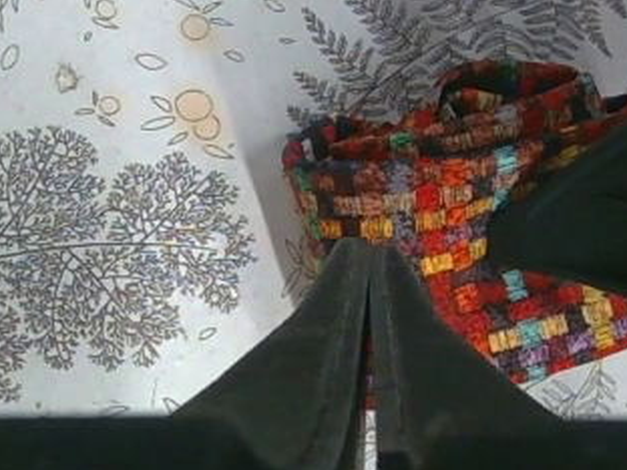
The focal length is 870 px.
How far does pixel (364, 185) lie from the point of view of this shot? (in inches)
8.8 inches
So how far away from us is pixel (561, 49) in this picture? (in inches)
12.2 inches
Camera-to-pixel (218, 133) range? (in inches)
10.3 inches
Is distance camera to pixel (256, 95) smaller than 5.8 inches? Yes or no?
No
